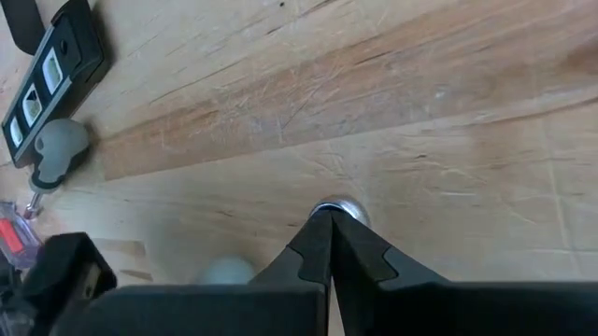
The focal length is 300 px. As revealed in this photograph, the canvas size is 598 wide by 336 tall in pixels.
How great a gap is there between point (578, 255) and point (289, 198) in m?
0.088

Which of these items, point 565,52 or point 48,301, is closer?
point 565,52

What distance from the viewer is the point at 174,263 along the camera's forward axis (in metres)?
0.180

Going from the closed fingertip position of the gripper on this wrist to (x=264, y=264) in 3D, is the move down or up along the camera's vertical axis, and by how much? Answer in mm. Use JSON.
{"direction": "down", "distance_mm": 25}

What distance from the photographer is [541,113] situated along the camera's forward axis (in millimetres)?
74

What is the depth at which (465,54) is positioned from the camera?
8.0 cm

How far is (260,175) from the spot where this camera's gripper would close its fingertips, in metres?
0.038

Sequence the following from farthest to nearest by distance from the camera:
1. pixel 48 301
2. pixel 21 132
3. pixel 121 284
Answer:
1. pixel 21 132
2. pixel 121 284
3. pixel 48 301

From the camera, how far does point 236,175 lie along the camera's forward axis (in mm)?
136

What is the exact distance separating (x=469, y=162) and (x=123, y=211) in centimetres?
20.8

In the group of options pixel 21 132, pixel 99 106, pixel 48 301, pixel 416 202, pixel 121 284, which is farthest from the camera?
pixel 21 132

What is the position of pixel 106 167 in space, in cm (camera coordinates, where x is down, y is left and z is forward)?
(-0.1, 13.5, 20.5)

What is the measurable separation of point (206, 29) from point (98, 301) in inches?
4.82

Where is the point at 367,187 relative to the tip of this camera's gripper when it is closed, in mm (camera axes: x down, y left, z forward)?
(-13, -11, -7)

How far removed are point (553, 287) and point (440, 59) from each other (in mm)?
66

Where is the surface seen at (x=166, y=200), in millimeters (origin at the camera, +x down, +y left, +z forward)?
(17, 78, 172)

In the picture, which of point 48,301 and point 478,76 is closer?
point 478,76

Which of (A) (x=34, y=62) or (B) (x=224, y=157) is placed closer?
(B) (x=224, y=157)

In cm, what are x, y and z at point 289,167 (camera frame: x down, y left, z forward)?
(-0.1, 0.6, 11.9)

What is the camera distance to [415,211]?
95mm

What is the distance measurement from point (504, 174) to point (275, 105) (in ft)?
0.258

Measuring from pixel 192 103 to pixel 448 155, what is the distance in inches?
4.50

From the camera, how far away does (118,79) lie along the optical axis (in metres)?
0.176

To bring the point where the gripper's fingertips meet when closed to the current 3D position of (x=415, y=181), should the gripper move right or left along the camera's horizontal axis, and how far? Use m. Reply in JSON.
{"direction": "right", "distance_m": 0.024}

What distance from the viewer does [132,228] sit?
20.1 cm

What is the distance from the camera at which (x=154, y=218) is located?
183 millimetres

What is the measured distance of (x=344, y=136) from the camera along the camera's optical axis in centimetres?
10.4
